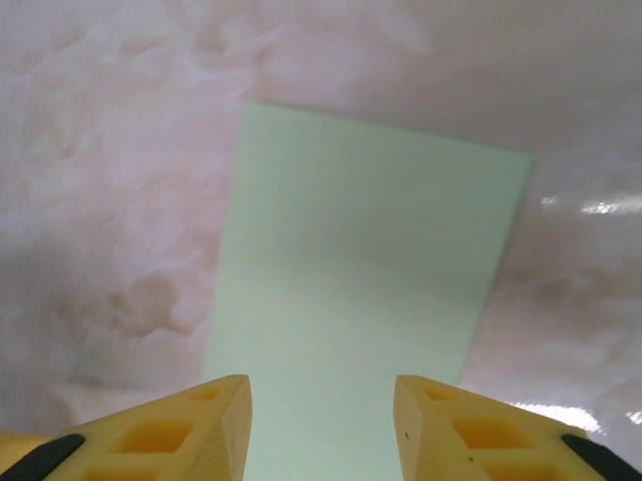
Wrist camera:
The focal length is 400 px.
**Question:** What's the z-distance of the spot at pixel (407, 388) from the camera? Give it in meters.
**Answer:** Depth: 0.081 m.

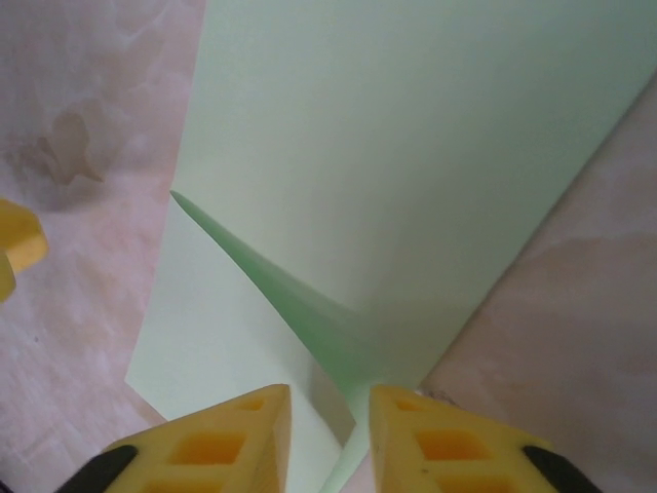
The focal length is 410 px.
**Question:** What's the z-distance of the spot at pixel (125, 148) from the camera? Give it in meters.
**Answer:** Depth: 0.135 m.

